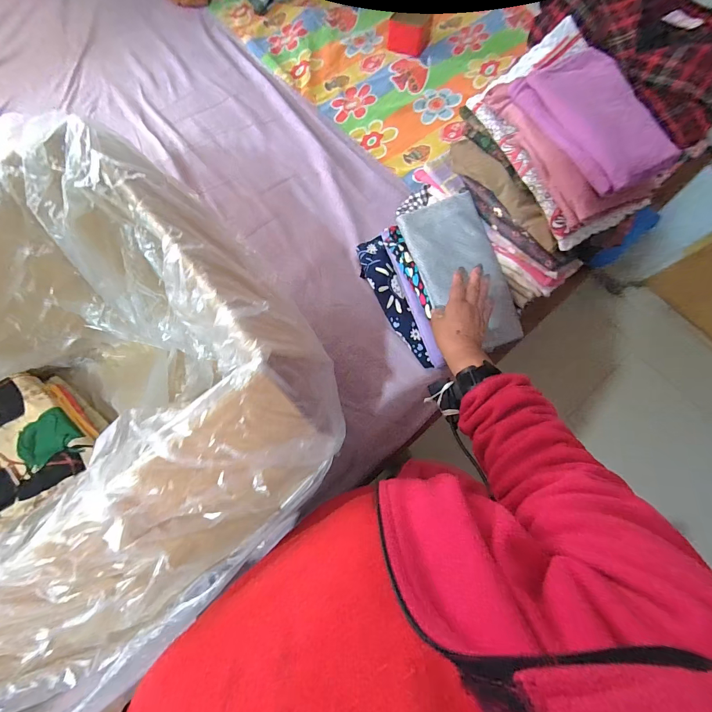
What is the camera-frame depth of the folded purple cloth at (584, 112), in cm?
50.0
